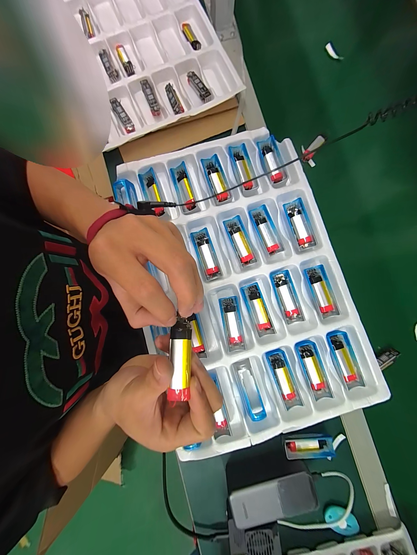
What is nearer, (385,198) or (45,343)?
(45,343)

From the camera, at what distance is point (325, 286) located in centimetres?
29.3

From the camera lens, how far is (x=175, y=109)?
1.220 feet

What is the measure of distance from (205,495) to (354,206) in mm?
1148

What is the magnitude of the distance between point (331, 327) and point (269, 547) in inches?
13.14

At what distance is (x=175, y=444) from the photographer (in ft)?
0.512

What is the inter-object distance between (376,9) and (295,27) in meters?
0.254

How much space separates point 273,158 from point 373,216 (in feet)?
2.764

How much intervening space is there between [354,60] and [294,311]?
106.5 cm

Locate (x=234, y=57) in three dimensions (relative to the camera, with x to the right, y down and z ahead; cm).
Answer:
(5.7, -48.1, 42.0)

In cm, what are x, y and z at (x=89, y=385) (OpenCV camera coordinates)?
(-17.4, 15.7, 28.0)

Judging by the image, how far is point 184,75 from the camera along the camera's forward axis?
15.52 inches

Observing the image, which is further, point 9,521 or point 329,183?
point 329,183

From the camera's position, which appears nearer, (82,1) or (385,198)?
(82,1)

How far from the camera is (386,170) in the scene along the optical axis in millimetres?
757

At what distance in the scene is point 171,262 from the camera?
0.411 ft

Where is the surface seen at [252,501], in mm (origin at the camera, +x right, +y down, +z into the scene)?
(64, 328, 281)

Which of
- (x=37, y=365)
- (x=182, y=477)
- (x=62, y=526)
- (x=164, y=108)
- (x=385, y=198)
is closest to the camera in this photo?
(x=37, y=365)

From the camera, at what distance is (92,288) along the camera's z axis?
0.282m

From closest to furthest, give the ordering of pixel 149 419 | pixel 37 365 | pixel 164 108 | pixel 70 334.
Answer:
pixel 149 419 → pixel 37 365 → pixel 70 334 → pixel 164 108

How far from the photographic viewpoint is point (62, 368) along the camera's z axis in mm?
221

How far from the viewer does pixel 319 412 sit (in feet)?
0.898

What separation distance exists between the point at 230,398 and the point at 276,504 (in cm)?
16.1
